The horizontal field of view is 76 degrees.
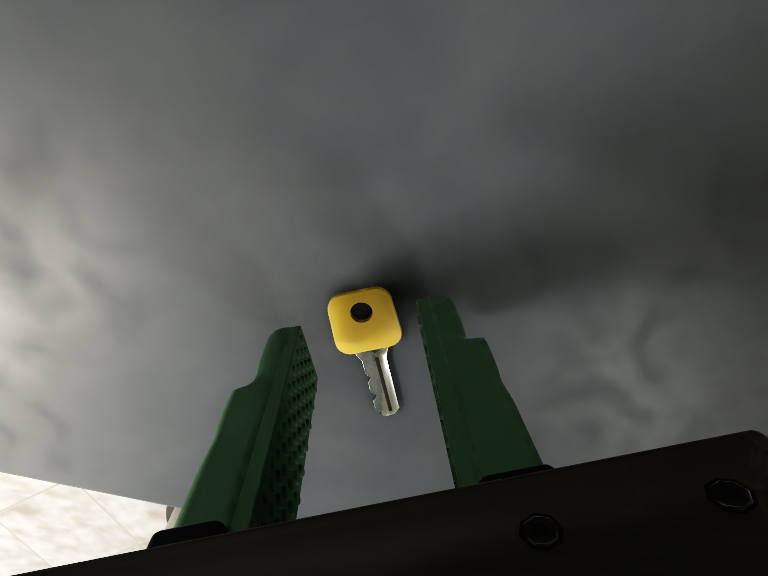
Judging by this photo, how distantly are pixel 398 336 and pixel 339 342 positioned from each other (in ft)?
0.066

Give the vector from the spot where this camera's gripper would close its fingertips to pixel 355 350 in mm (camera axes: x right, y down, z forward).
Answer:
(-4, 5, 16)

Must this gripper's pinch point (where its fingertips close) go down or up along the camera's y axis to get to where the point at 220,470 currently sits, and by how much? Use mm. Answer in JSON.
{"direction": "down", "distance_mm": 19}

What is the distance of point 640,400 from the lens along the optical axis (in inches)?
7.16

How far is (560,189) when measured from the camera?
150mm

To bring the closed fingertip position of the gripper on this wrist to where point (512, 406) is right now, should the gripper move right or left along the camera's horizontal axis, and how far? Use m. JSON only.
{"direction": "right", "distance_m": 0.030}

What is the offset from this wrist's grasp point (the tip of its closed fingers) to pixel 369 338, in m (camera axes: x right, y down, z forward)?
(0.001, 0.001, 0.015)

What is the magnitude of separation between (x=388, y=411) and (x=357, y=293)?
0.158 ft

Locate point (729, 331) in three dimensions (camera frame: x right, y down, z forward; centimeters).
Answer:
(12.0, 1.5, 17.1)

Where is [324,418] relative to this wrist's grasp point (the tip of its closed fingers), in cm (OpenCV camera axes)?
(-1.6, 3.2, 3.0)

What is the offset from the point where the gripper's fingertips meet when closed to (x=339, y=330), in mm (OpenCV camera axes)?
(-9, -2, 13)

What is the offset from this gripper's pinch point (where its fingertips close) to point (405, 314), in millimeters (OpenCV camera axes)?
(13, -7, 14)

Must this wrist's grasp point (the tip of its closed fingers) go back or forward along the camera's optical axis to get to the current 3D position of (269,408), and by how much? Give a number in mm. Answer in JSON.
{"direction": "back", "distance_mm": 40}

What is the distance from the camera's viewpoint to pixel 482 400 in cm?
9.6

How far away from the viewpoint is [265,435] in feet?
0.338

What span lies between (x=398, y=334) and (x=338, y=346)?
2.1 centimetres

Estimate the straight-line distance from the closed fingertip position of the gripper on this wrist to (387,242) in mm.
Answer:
31

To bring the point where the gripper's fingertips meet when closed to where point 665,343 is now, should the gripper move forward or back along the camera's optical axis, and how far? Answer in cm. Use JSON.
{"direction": "forward", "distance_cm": 2.1}

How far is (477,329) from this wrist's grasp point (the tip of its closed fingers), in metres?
0.041

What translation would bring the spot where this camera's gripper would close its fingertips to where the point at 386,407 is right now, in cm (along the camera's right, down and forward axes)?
(0.7, 2.7, 2.6)
